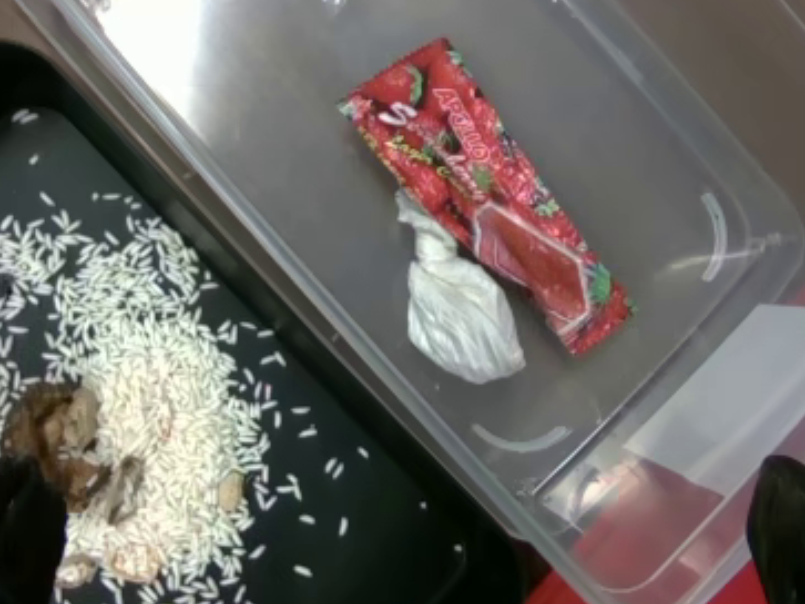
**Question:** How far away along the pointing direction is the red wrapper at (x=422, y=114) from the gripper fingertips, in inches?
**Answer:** 7.9 inches

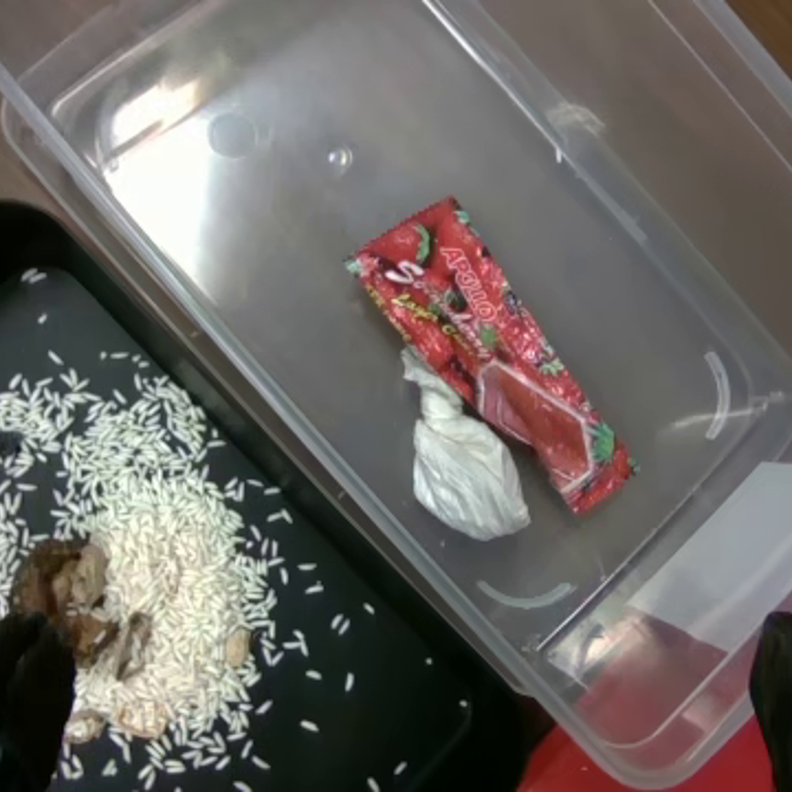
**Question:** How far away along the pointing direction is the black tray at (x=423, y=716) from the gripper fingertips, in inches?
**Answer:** 4.8 inches

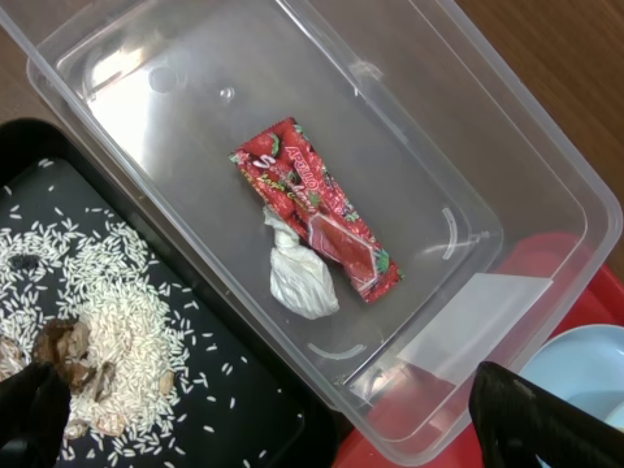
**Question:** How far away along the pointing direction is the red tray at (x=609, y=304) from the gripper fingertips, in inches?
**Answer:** 7.9 inches

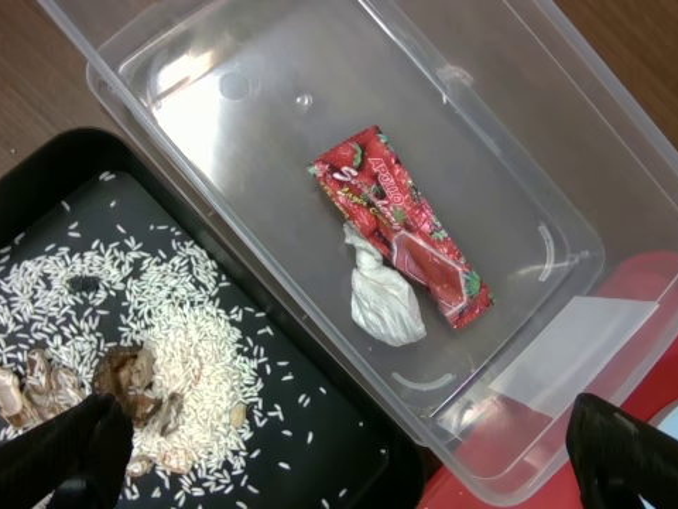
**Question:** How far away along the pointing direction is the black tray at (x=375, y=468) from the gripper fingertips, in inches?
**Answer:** 4.8 inches

